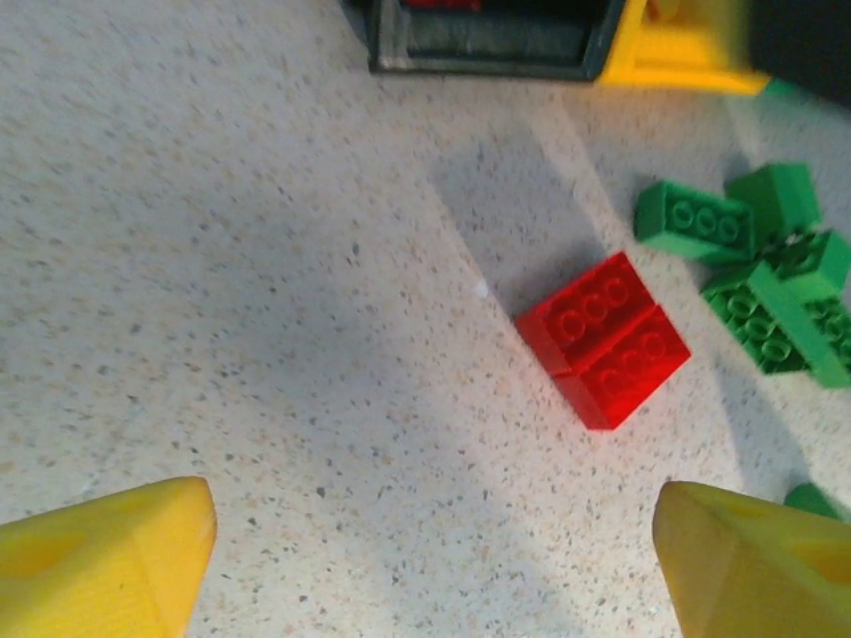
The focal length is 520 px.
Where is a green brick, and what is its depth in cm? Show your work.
Position in the image: (681, 219)
Opposite edges: (636, 207), (754, 241)
Size in pixels = √((754 − 636)² + (241 − 207)²) = 123 px
Real size ≈ 7.0 cm
Depth = focal length × real size ÷ size in pixels = 520 × 7.0 ÷ 123 = 29.6 cm
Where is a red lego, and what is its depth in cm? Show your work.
Position in the image: (607, 344)
Opposite edges: (567, 286), (644, 399)
Size in pixels = √((644 − 567)² + (399 − 286)²) = 137 px
Real size ≈ 6.5 cm
Depth = focal length × real size ÷ size in pixels = 520 × 6.5 ÷ 137 = 24.7 cm
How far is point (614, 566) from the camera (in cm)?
24.6
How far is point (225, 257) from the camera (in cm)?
21.5
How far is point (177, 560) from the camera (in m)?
0.081
